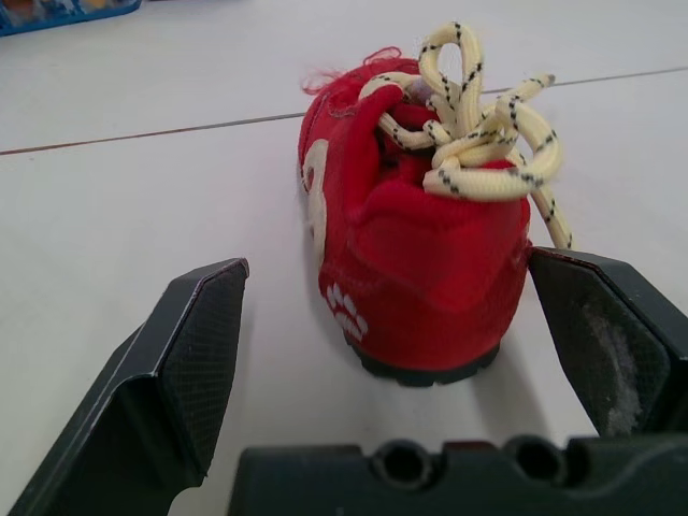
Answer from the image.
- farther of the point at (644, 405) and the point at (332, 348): point at (332, 348)
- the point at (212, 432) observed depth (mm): 74
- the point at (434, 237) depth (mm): 78
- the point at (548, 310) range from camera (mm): 93
